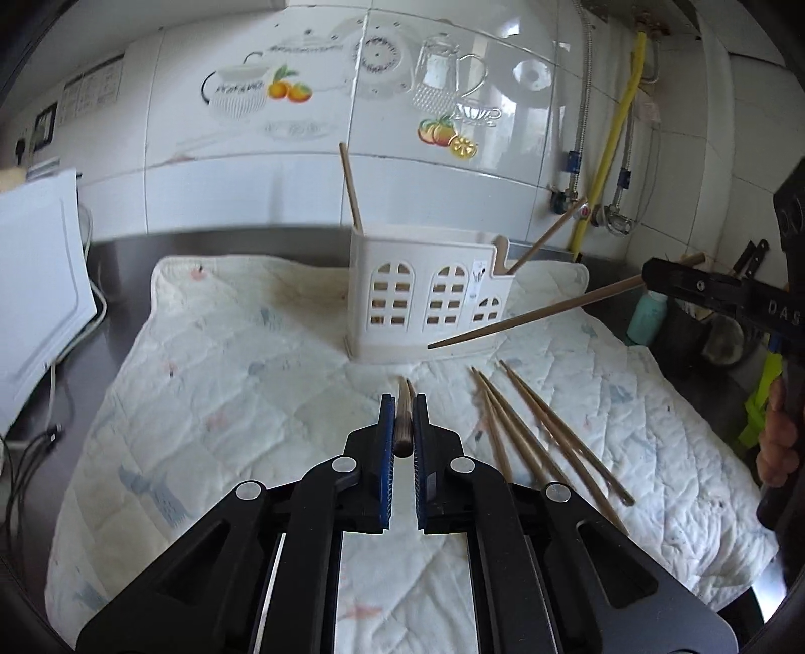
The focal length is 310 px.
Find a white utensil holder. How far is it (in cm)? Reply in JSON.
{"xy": [420, 284], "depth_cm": 31.4}
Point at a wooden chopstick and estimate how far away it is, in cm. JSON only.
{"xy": [532, 398], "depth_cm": 31.4}
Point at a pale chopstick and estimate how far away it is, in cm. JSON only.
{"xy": [554, 228], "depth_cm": 30.6}
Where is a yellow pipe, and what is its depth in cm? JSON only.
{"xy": [593, 193], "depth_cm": 48.4}
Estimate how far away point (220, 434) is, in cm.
22.0
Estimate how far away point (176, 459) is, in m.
0.185
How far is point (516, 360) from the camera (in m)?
0.389
